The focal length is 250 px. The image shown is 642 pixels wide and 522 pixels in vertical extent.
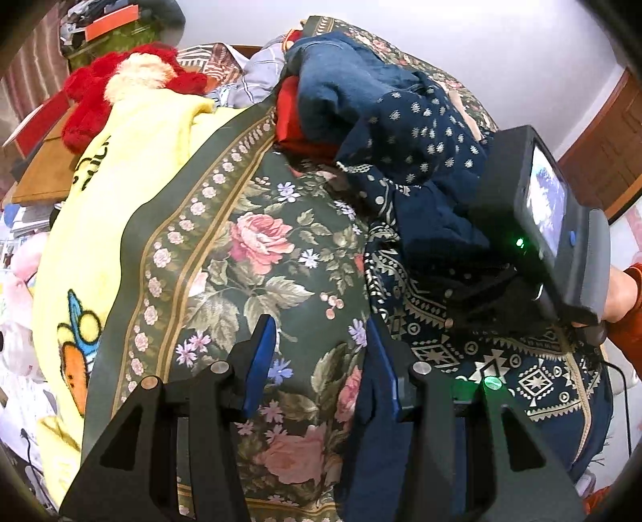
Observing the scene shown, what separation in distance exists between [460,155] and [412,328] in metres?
0.199

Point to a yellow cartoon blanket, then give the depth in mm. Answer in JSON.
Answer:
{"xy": [120, 180], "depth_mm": 151}

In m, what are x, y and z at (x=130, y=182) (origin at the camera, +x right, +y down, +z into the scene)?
(-0.158, -0.063, 0.152)

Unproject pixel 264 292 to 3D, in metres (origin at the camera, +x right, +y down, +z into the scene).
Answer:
(-0.033, 0.020, 0.141)

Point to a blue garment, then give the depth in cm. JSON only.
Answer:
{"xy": [332, 80], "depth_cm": 18.1}

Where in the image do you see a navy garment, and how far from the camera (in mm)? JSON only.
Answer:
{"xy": [421, 133], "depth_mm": 211}

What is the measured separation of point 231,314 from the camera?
12.3 cm

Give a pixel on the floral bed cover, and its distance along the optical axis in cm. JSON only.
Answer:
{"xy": [257, 249], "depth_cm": 16.1}

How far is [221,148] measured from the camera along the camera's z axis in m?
0.190

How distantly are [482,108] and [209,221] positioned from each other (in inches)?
29.65

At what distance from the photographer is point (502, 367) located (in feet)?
0.460

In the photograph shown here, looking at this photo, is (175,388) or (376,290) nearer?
(175,388)

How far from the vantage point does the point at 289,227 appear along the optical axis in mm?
181

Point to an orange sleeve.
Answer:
[624, 335]

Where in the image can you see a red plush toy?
[92, 105]

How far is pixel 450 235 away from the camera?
0.589 feet

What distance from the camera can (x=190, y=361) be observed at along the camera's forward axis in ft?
0.361

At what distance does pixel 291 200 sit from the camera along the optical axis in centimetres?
19.9

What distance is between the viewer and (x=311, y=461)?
120 millimetres

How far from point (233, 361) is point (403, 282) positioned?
150 millimetres

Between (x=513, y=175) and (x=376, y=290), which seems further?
(x=376, y=290)

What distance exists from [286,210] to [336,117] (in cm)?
10.1

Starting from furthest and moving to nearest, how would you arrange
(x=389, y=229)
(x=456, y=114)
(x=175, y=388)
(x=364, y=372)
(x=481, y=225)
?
(x=456, y=114), (x=389, y=229), (x=364, y=372), (x=481, y=225), (x=175, y=388)
